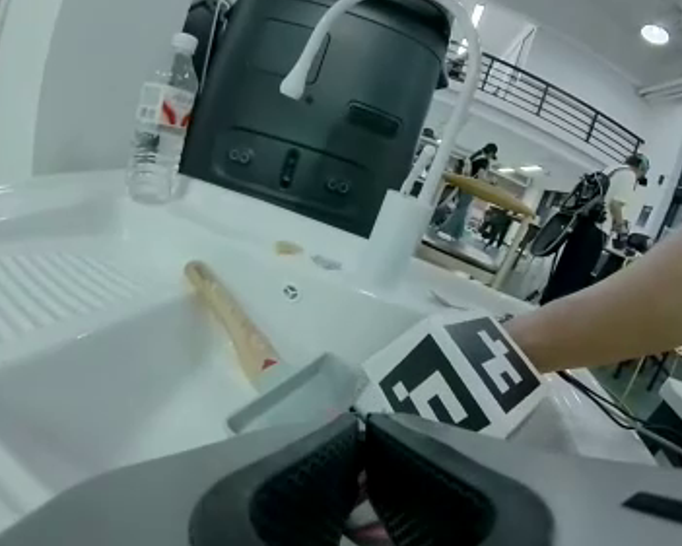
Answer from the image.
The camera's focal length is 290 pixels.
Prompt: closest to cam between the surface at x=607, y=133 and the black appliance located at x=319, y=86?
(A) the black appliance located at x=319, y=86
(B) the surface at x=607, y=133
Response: A

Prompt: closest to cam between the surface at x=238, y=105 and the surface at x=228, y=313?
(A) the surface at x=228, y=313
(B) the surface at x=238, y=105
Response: A

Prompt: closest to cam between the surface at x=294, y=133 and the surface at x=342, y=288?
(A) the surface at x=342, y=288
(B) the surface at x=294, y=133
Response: A

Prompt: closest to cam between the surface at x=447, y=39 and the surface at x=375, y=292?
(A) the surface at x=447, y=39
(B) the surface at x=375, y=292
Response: B

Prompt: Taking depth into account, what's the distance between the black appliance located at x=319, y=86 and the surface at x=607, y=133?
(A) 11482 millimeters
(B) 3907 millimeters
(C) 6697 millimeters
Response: C

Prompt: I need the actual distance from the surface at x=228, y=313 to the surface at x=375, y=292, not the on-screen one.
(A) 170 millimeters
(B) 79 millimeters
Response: A

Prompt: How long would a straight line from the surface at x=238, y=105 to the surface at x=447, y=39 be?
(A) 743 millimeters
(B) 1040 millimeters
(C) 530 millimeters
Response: C

